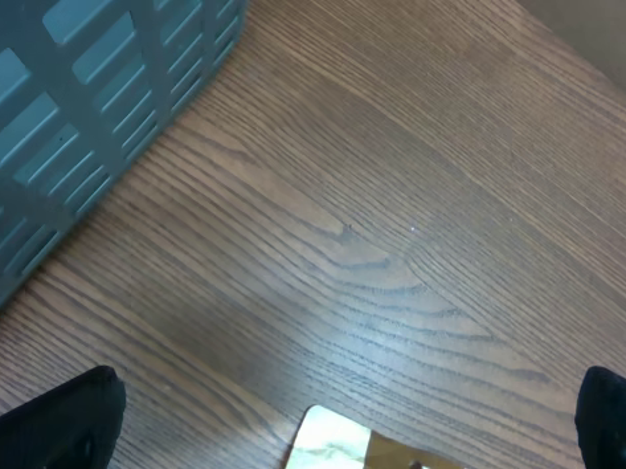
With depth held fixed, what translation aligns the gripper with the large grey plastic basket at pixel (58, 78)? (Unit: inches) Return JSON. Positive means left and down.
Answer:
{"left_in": 3.3, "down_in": -2.3}
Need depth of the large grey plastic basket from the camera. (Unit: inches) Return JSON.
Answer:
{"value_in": 5.0}
